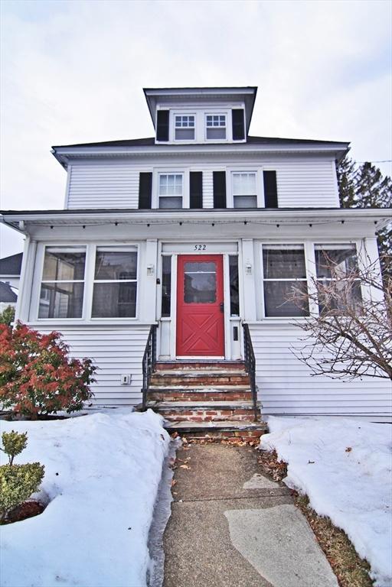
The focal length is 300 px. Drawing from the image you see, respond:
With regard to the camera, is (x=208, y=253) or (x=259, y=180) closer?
(x=208, y=253)

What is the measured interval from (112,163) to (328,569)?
9.50 meters

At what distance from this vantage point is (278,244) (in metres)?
6.36

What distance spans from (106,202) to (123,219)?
3.03 metres

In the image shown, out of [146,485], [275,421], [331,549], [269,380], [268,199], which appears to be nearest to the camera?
[331,549]

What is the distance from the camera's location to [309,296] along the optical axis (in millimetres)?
3092

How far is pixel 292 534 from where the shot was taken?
243 centimetres

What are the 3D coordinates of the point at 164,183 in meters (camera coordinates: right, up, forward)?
(-0.91, 3.16, 8.77)

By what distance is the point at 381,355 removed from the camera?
245 cm

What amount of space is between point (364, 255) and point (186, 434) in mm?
4781

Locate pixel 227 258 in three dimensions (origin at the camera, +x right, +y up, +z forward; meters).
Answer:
(0.65, 0.73, 6.41)

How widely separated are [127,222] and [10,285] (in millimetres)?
9400

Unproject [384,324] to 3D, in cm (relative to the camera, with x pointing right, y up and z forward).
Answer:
(166, -27, 268)

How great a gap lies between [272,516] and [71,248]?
19.0 feet

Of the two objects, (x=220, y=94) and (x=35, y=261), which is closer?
(x=35, y=261)

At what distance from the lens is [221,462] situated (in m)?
3.79

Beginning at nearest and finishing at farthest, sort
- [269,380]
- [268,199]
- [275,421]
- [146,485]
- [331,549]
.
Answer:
[331,549] < [146,485] < [275,421] < [269,380] < [268,199]

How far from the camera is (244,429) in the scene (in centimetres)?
446

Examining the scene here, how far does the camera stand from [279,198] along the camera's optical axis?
855 centimetres

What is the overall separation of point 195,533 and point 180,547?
7.9 inches

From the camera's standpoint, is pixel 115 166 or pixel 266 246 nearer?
pixel 266 246

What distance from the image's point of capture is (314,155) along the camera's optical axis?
884 centimetres

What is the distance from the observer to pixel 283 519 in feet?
8.67
